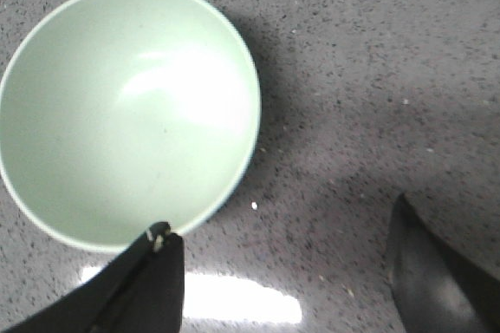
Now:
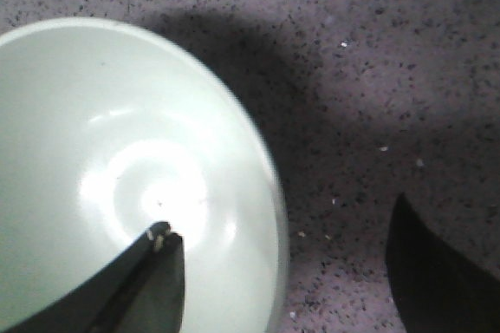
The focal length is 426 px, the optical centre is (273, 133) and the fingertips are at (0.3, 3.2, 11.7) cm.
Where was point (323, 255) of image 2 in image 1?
[277, 163]
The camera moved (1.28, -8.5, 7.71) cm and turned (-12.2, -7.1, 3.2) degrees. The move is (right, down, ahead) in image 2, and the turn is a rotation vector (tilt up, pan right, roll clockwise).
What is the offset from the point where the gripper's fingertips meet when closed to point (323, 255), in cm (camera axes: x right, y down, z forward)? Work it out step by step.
Same point in image 1: (277, 163)
Lens distortion: small
Without the rotation = (277, 163) rotated by (12.2, 7.1, -3.2) degrees = (330, 70)
Disparity in y = 70 - 255 = -185 px
Pixels from centre = 70 - 133 = -63 px
Depth = (focal length · move down - pixels from centre · move ahead) / disparity = (426 · (-8.5) - (-63) · 7.71) / (-185) = (-3621 - (-485.73)) / (-185) = -3135.27 / (-185) = 16.9 cm
Right of the camera = (x - centre x) · depth / focal length = (323 - 273) · 16.9 / 426 = 2.0 cm
Down from the camera = (y - centre y) · depth / focal length = (255 - 133) · 16.9 / 426 = 4.8 cm
Offset = (right, down, depth) - fingertips = (2.0, 4.8, 16.9) - (0.3, 3.2, 11.7) = (1.7, 1.6, 5.2) cm
Would the fingertips close on that exact spot? no
